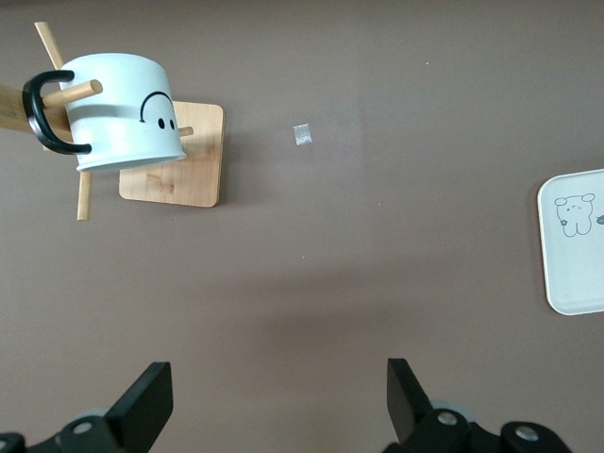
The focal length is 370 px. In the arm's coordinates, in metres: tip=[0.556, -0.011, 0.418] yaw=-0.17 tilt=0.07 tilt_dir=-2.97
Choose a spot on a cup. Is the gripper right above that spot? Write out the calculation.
Cup: pixel (125, 127)
Spot straight below the gripper: (316, 239)
Error right in the picture ≈ -0.146 m
Error up in the picture ≈ 0.133 m
Picture right, in the arm's axes = (cos(yaw), sin(yaw)) = (cos(-0.17), sin(-0.17)) = (0.986, -0.169)
Picture up, in the arm's axes = (-sin(yaw), cos(yaw)) = (0.169, 0.986)
Move = error right · picture right + error up · picture up = -0.146 · (0.986, -0.169) + 0.133 · (0.169, 0.986) = (-0.121, 0.156) m
Goal = tip + move = (0.556, -0.011) + (-0.121, 0.156) = (0.435, 0.145) m
Distance to move = √((-0.121)² + 0.156²) = 0.197 m
Lined up (within 0.02 m)? 0.197 ≥ 0.02, so no
